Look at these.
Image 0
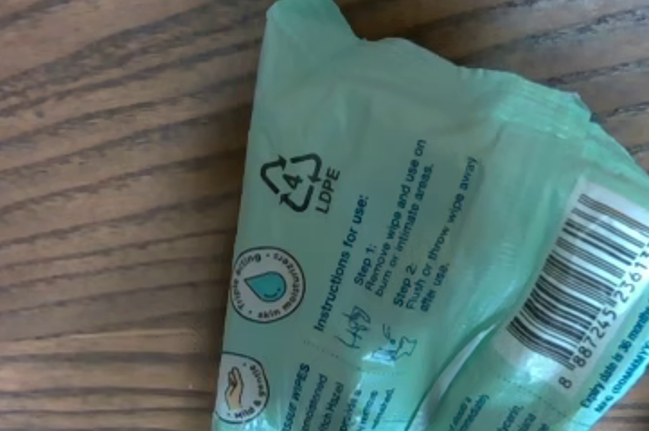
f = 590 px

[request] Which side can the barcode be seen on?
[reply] Right.
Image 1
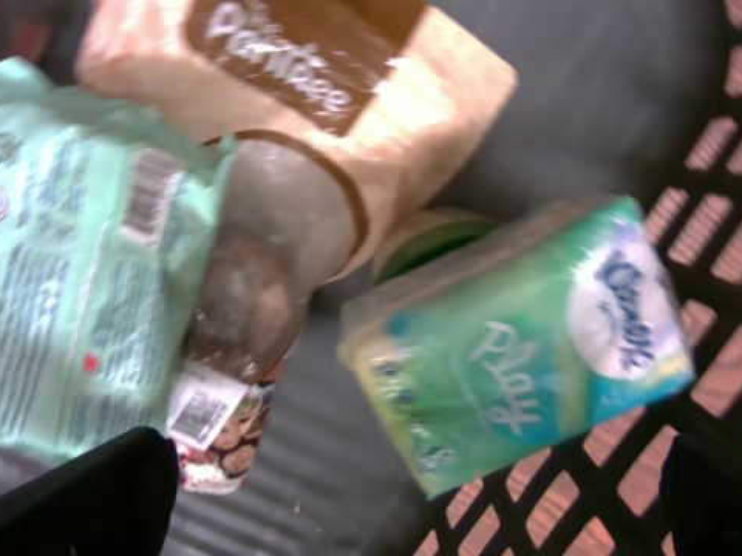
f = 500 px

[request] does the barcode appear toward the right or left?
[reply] Left.
